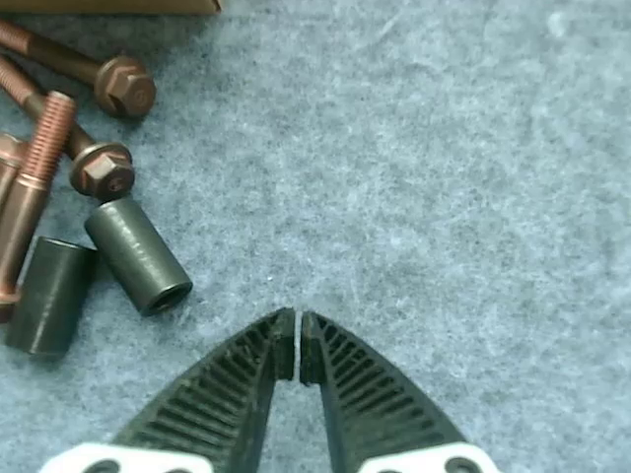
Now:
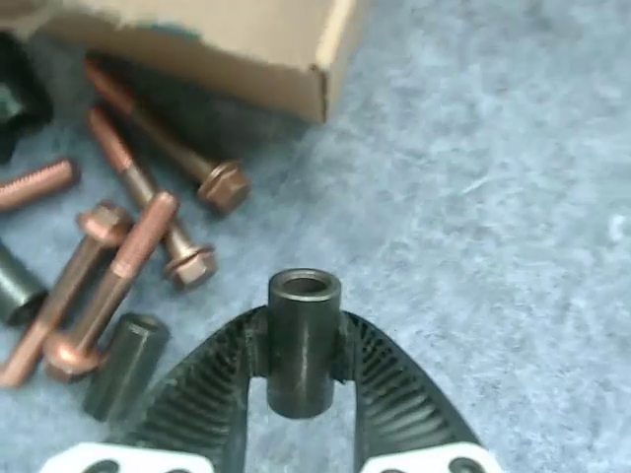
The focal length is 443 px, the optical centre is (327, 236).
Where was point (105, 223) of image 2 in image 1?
[6, 145]
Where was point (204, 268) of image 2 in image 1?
[113, 164]
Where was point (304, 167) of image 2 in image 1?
[210, 59]
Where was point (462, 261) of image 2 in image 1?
[397, 106]
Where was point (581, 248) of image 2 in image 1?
[526, 59]
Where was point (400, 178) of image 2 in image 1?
[311, 43]
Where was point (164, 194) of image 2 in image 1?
[54, 93]
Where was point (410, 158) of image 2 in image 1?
[315, 22]
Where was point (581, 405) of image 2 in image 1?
[582, 227]
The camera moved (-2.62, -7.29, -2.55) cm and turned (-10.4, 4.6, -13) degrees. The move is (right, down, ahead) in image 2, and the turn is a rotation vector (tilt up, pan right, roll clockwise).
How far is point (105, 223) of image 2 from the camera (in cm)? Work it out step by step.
Same point in image 1: (6, 145)
Lens distortion: small
With the camera's turn undone = (6, 145) rotated by (10.4, -4.6, 13) degrees = (-36, -39)
Shift in y = -39 − 223 = -262 px
Pixels from centre = -39 − 236 = -275 px
Depth = (focal length × move down − pixels from centre × move ahead) ÷ shift = (443 × (-7.29) − (-275) × (-2.55)) ÷ (-262) = (-3229.47 − 701.25) ÷ (-262) = -3930.72 ÷ (-262) = 15.0 cm
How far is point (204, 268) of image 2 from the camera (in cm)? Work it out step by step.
Same point in image 1: (113, 164)
Lens distortion: small
With the camera's turn undone = (113, 164) rotated by (10.4, -4.6, 13) degrees = (87, 17)
Shift in y = 17 − 268 = -251 px
Pixels from centre = 17 − 236 = -219 px
Depth = (focal length × move down − pixels from centre × move ahead) ÷ shift = (443 × (-7.29) − (-219) × (-2.55)) ÷ (-251) = (-3229.47 − 558.45) ÷ (-251) = -3787.92 ÷ (-251) = 15.1 cm
